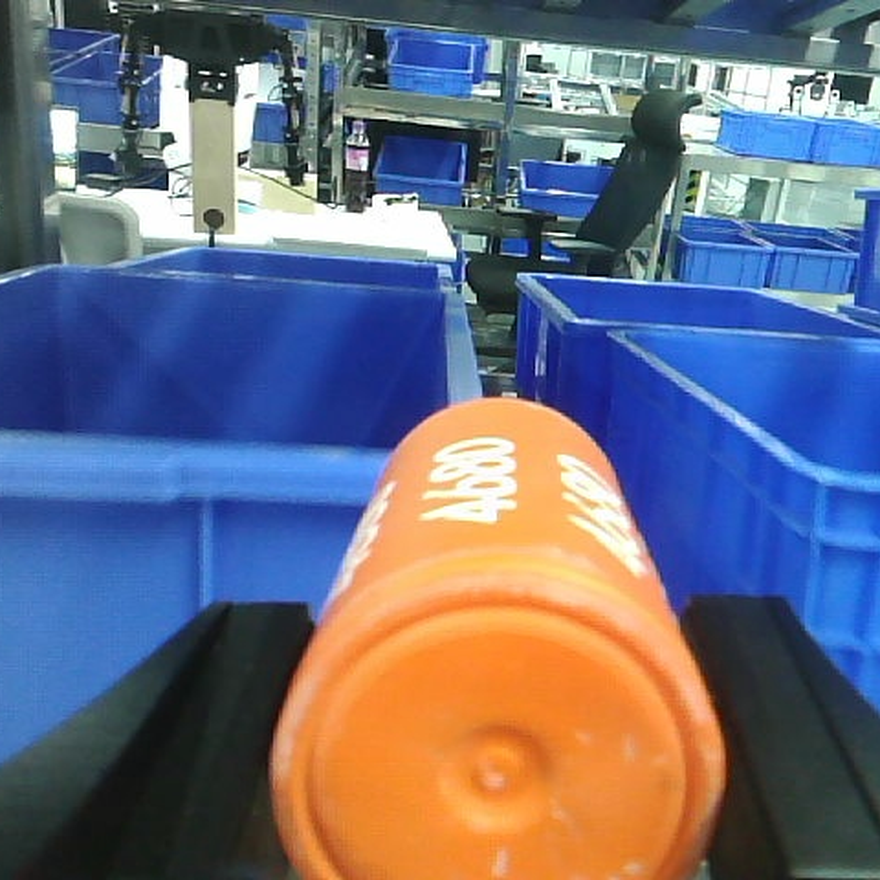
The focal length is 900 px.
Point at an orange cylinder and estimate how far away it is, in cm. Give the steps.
Position in the image: (499, 715)
Edge pixels: (314, 638), (681, 638)
Apparent size = 681 - 314 = 367 px
Real size ~ 3.7 cm
Distance = focal length * real size / apparent size = 900 * 3.7 / 367 = 9.1 cm
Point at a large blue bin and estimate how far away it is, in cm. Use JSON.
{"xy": [72, 413], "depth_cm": 76.4}
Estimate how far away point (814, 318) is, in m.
1.008
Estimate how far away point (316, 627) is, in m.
0.104
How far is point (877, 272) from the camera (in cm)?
97.3
